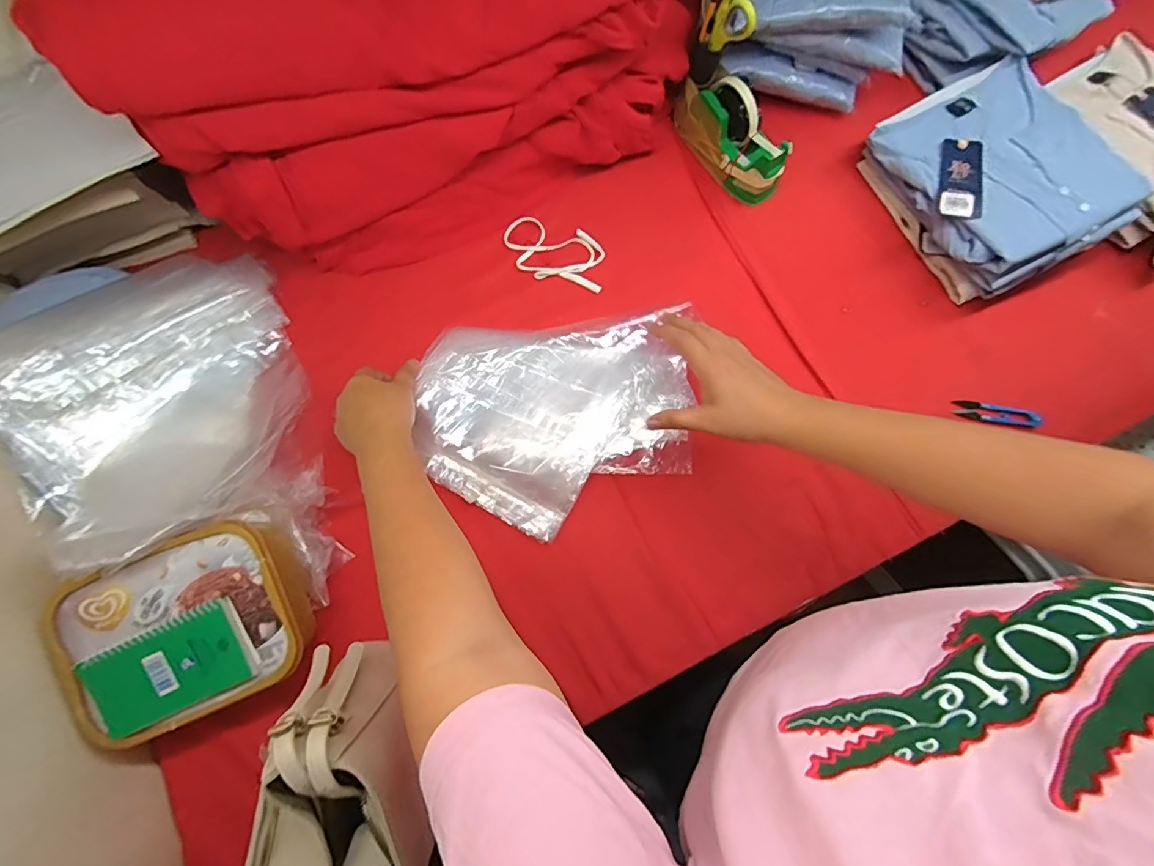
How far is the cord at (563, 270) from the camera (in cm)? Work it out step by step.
Edge pixels: (503, 234), (604, 260)
True span ≈ 14.0 cm
Span in the image = √((604 - 503)² + (260 - 234)²) = 104 px
Focal length ≈ 490 px
Depth = focal length × true span / span in the image = 490 × 14.0 / 104 = 66.0 cm
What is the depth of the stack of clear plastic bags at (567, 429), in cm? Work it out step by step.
Edge pixels: (415, 400), (695, 400)
True span ≈ 33.4 cm
Span in the image = 695 - 415 = 280 px
Depth = focal length × true span / span in the image = 490 × 33.4 / 280 = 58.5 cm
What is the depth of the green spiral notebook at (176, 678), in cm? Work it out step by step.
Edge pixels: (92, 705), (246, 634)
True span ≈ 16.0 cm
Span in the image = √((246 - 92)² + (705 - 634)²) = 170 px
Depth = focal length × true span / span in the image = 490 × 16.0 / 170 = 46.1 cm
